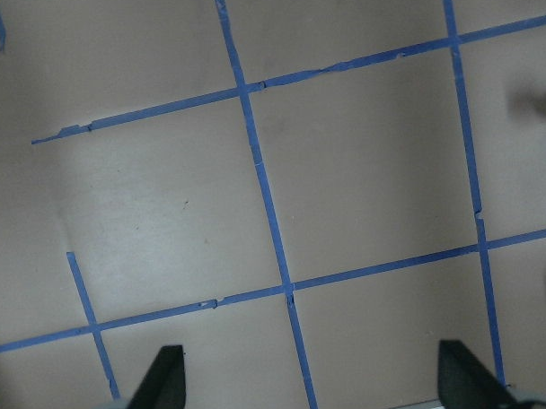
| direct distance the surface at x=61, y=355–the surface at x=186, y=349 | 0.159 m |
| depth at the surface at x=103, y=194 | 0.489 m |
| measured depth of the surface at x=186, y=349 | 0.525 m |
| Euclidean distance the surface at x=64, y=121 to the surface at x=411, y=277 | 0.443 m |
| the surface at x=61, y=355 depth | 0.530 m |
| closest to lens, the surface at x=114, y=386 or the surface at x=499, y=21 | the surface at x=499, y=21 |
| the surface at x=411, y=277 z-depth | 0.502 m |
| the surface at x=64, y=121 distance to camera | 0.474 m |
